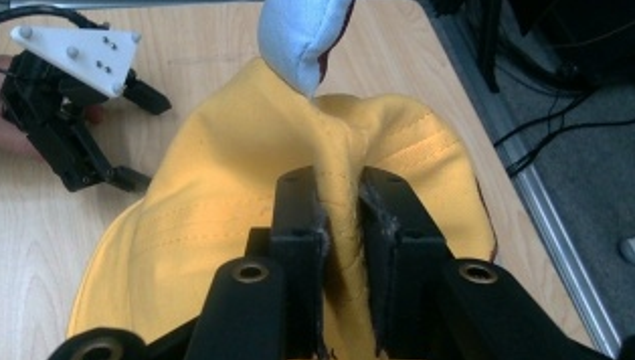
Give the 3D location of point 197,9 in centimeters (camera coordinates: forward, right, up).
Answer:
(49.3, -13.7, 19.4)

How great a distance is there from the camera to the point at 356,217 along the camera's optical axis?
0.305ft

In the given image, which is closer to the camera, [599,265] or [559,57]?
[599,265]

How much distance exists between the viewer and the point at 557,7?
4.352 feet

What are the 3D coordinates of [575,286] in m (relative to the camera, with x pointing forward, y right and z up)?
(1.180, 0.675, -0.279)

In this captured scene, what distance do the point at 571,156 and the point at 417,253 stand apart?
5.034 feet

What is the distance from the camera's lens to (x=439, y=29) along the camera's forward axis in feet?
4.91

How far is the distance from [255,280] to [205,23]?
474mm

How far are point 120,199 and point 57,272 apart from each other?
0.250ft

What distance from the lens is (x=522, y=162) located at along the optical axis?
1320 millimetres

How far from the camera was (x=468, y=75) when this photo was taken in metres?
1.44

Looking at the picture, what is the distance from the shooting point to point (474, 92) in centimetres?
141.5

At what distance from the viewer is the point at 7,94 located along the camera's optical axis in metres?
0.29

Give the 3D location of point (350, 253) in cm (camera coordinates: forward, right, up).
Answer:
(9.1, 0.7, -1.5)

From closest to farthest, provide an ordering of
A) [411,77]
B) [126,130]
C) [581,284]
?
[126,130] → [411,77] → [581,284]

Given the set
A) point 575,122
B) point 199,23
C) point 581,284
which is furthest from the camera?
point 575,122

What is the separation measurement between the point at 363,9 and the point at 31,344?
0.50 m

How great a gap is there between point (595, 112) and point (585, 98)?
0.06 metres

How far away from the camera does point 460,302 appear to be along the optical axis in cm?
6.6

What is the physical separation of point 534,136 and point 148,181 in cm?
132.4

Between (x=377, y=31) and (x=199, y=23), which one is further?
(x=377, y=31)

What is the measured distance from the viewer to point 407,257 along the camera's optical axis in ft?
0.25
